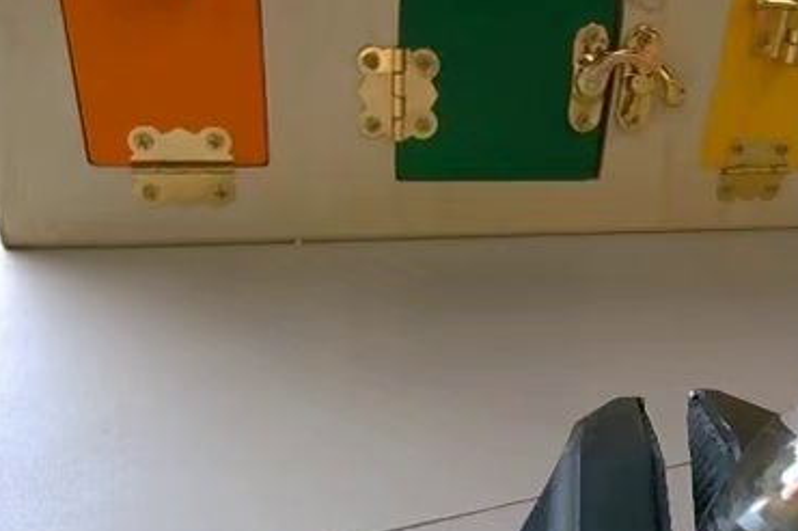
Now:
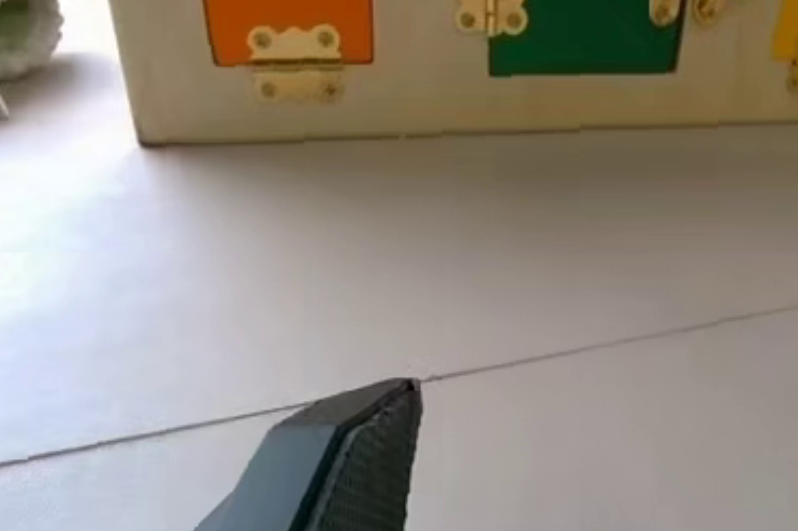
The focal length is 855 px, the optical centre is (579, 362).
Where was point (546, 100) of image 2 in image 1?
[459, 206]
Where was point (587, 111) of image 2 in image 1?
[503, 217]
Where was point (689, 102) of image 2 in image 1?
[613, 209]
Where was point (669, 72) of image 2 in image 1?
[592, 178]
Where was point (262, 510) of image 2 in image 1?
on the gripper
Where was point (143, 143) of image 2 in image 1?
[7, 245]
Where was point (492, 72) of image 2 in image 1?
[400, 177]
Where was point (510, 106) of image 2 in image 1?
[419, 212]
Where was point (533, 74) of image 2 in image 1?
[445, 180]
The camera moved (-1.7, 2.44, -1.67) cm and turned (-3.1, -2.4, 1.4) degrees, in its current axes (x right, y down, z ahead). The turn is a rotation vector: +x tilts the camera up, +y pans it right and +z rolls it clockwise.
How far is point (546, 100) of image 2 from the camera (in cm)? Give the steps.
Match in image 1: (459, 206)
Lens distortion: small
With the camera's turn undone = (459, 206) rotated by (3.1, 2.4, -1.4) degrees = (490, 161)
Shift in y = 161 - 100 = 61 px
Pixels from centre = 161 - 362 = -201 px
Depth = (focal length * move down - pixels from centre * move ahead) / shift = (855 * 2.44 - (-201) * (-1.67)) / 61 = (2086.2 - 335.67) / 61 = 1750.53 / 61 = 28.7 cm
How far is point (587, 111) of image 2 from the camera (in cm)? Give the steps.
Match in image 1: (503, 217)
Lens distortion: small
With the camera's turn undone = (503, 217) rotated by (3.1, 2.4, -1.4) degrees = (534, 171)
Shift in y = 171 - 111 = 60 px
Pixels from centre = 171 - 362 = -191 px
Depth = (focal length * move down - pixels from centre * move ahead) / shift = (855 * 2.44 - (-191) * (-1.67)) / 60 = (2086.2 - 318.97) / 60 = 1767.23 / 60 = 29.5 cm
